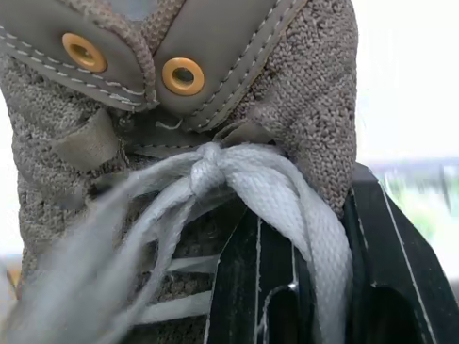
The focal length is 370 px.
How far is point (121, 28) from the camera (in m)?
0.062
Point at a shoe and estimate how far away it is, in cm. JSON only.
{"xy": [139, 57], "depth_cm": 6.5}
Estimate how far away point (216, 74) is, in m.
0.073
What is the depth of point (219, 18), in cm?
6.8
